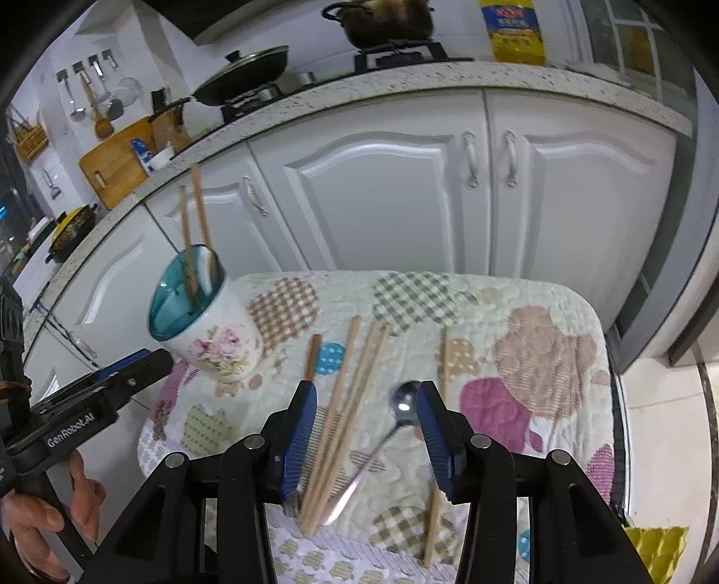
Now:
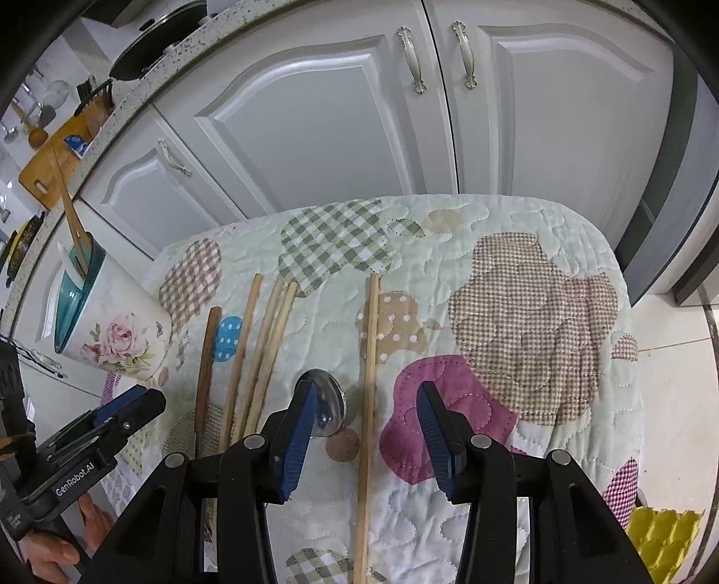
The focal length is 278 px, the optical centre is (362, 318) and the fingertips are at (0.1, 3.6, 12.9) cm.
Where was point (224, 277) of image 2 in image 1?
[322, 313]
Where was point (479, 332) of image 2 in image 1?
[510, 365]
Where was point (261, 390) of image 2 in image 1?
[362, 396]
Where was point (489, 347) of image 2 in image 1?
[516, 374]
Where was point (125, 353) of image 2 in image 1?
[228, 355]
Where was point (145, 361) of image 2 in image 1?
[240, 367]
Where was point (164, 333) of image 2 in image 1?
[259, 347]
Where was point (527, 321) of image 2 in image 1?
[539, 360]
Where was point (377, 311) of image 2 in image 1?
[449, 349]
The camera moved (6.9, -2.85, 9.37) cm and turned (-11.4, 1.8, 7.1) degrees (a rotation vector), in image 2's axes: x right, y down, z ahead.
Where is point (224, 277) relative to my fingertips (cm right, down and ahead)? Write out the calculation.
In image 1: (322, 313)
Lens distortion: too large to triangulate
Estimated depth ≈ 24.7 cm
Right of the camera ≈ -13.5 cm
Down from the camera ≈ -4.1 cm
Offset = (right, down, depth) - fingertips = (-13.5, -4.1, 24.7) - (0.1, 3.6, 12.9) = (-13.6, -7.7, 11.8) cm
Between the fingers? no
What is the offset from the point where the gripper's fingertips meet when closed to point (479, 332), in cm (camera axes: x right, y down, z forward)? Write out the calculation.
In image 1: (510, 365)
Lens distortion: too large to triangulate
Estimated depth ≈ 15.3 cm
Right of the camera ≈ 6.9 cm
Down from the camera ≈ 0.8 cm
Offset = (right, down, depth) - fingertips = (6.9, 0.8, 15.3) - (0.1, 3.6, 12.9) = (6.8, -2.8, 2.4) cm
Between the fingers? no
